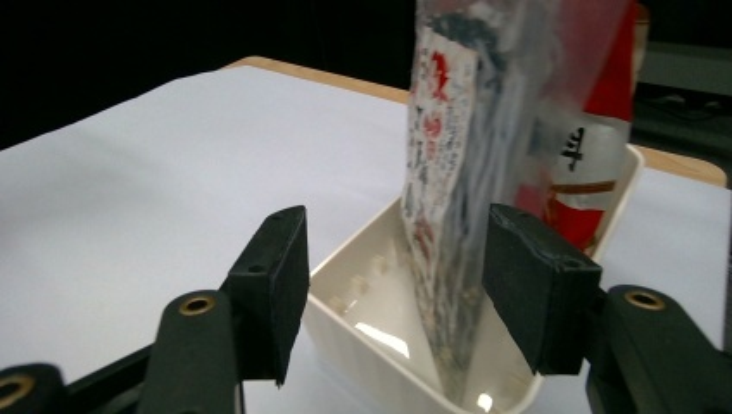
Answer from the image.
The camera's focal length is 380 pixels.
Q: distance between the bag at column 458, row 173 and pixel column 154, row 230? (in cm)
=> 33.2 centimetres.
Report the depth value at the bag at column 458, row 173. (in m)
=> 0.156 metres.
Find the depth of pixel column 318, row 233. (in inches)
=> 13.8 inches.
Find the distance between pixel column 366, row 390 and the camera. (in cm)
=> 22.7 centimetres.
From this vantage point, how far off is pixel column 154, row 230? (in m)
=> 0.372 metres.
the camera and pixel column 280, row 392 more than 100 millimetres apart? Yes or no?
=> Yes.
